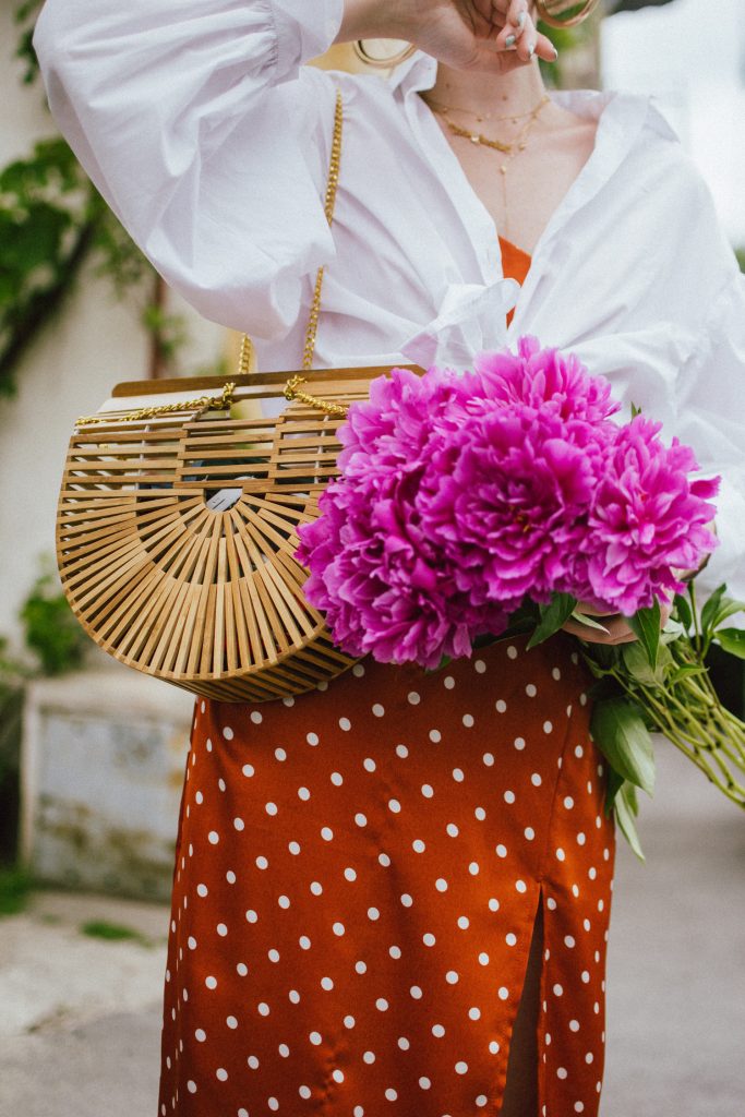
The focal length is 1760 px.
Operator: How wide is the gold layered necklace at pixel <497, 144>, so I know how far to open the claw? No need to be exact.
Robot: Somewhere near 0.1 m.
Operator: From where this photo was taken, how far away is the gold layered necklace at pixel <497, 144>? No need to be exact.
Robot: Around 1.7 m.
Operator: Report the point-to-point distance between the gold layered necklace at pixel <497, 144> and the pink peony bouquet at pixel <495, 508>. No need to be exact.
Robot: Best guess: 0.5 m.
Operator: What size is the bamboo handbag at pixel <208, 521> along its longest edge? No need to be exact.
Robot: Somewhere around 0.5 m.
